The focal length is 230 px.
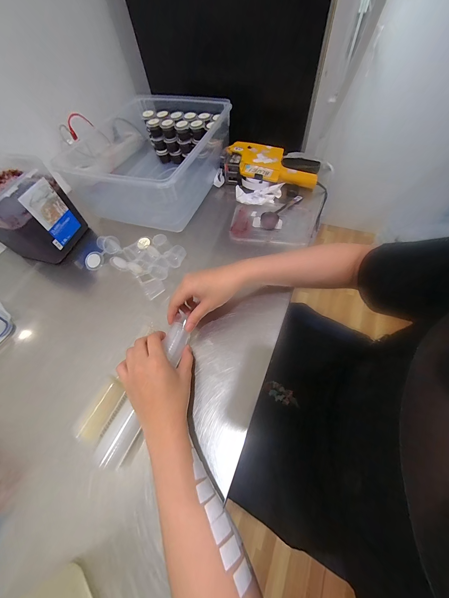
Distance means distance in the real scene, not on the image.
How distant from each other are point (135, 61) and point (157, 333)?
2.573ft

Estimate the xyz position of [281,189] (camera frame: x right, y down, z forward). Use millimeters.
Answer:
(134, -258, 530)

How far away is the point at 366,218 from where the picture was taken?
1259mm

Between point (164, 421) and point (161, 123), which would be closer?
point (164, 421)

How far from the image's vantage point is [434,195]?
1.09 meters

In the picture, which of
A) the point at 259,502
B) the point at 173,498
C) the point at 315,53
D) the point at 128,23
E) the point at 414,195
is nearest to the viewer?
the point at 173,498

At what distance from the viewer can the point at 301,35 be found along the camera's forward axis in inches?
17.88

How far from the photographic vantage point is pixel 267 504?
40.8cm

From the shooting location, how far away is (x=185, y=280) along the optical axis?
0.34 m

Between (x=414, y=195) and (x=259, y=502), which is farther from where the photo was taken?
(x=414, y=195)

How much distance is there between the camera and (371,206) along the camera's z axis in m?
1.19

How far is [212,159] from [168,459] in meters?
0.62

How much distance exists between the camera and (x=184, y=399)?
288 mm

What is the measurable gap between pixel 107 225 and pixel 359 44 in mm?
812

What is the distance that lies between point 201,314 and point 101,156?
586 mm

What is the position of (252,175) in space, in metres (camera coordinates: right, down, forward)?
(0.064, -0.288, 0.527)

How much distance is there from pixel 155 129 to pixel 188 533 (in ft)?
2.51

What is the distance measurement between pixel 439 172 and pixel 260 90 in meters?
0.89

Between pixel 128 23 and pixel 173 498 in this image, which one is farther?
pixel 128 23

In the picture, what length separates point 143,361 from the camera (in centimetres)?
28.5

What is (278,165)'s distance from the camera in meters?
0.53

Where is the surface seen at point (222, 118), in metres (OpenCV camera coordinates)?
(-0.005, -0.431, 0.538)

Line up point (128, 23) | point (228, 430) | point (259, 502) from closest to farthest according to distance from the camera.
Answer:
point (228, 430), point (259, 502), point (128, 23)
